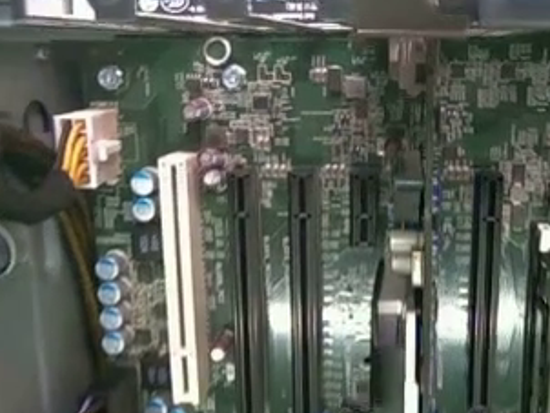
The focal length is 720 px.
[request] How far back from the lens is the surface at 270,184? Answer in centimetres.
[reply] Its depth is about 24.7 centimetres.
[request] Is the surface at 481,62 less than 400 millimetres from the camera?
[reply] Yes.
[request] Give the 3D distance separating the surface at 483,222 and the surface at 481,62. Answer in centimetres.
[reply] Close to 5.2 centimetres.
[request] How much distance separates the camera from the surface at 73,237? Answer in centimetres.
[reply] 25.5 centimetres from the camera.
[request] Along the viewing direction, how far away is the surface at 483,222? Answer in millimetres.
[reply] Somewhere near 231 millimetres.
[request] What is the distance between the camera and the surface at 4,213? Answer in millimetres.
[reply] Roughly 200 millimetres.
